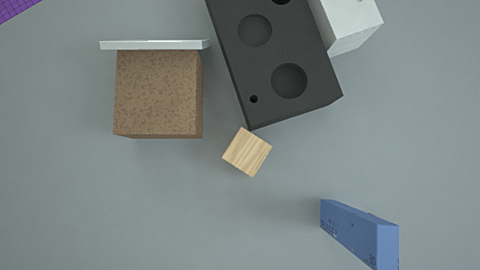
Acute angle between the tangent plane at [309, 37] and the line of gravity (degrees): 90°
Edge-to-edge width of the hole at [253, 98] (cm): 1 centimeter
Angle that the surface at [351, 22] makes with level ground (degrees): 0°
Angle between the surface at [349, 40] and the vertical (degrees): 0°
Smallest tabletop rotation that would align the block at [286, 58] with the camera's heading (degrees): 18°
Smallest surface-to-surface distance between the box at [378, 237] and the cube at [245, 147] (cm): 10 centimeters
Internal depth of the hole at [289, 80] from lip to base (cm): 2 centimeters
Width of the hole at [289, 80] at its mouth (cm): 5 centimeters
